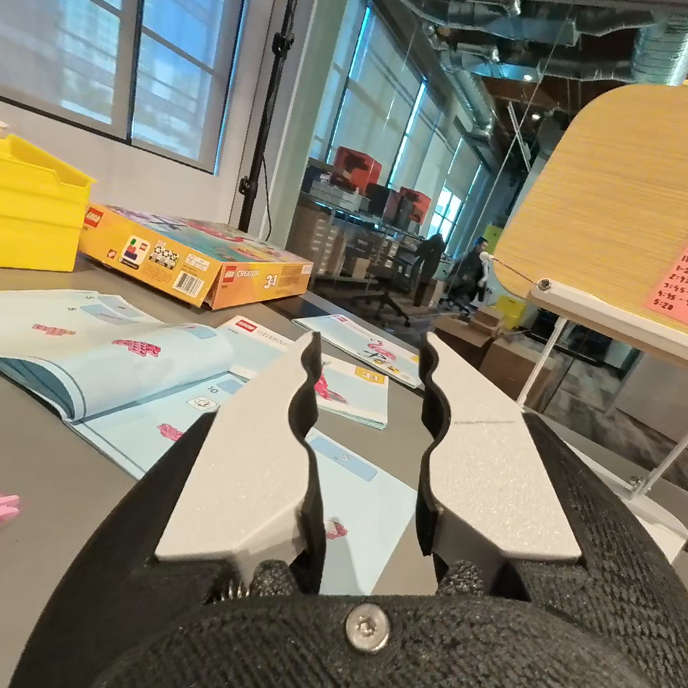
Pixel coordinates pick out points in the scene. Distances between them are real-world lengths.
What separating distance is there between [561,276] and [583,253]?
0.028m

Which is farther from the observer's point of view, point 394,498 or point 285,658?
point 394,498

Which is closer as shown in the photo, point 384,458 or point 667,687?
point 667,687

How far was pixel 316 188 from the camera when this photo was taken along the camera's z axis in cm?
375.8

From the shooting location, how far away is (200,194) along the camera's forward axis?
132.64 inches

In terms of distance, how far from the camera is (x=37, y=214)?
38.8 cm

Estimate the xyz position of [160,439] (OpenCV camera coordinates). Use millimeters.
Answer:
(-112, 60, 235)

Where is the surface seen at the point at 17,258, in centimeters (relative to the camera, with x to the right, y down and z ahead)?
(-31.6, -8.1, 39.6)

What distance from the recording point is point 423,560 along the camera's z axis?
0.207 metres

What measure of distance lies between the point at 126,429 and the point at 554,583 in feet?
0.798

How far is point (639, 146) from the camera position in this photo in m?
0.350

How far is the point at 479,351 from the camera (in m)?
2.997

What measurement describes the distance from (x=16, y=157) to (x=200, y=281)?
0.934 feet

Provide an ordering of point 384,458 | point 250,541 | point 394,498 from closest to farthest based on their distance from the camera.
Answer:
1. point 250,541
2. point 394,498
3. point 384,458

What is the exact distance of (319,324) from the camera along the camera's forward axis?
1.773 ft

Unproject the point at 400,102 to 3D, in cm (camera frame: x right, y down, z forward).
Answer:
(75.7, -309.3, 500.7)

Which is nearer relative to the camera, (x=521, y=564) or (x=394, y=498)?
(x=521, y=564)

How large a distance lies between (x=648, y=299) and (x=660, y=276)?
2.3 cm

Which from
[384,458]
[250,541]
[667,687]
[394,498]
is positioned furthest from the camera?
[384,458]

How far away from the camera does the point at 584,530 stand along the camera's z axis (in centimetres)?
6.1

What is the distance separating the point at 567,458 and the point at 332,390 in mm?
303

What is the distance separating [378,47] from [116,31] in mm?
2826

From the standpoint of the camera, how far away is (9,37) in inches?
89.44
